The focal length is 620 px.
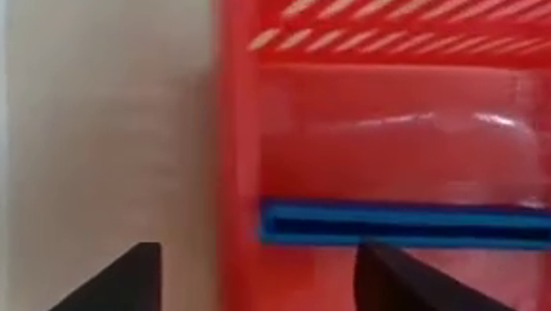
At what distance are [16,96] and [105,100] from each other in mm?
20

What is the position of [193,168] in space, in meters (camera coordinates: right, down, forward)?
(-0.020, 0.003, 0.151)

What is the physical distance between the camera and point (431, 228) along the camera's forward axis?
0.162 m

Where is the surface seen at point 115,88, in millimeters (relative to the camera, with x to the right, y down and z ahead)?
(-38, -16, 145)

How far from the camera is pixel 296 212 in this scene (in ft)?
0.486

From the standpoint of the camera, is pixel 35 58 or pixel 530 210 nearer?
pixel 35 58

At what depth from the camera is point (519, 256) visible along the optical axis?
7.04 inches

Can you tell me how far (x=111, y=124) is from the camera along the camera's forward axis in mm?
144

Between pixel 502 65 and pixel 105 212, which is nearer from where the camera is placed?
pixel 105 212

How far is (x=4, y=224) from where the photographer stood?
0.448 ft

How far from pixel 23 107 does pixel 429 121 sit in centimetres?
10.3

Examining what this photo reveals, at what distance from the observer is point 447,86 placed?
0.170 m

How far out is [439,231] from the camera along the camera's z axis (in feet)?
0.533

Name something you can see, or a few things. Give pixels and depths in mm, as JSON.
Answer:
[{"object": "blue-handled razor", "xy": [416, 228], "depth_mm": 161}]

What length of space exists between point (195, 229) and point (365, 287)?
0.059 meters

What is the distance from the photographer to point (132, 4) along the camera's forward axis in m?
0.146
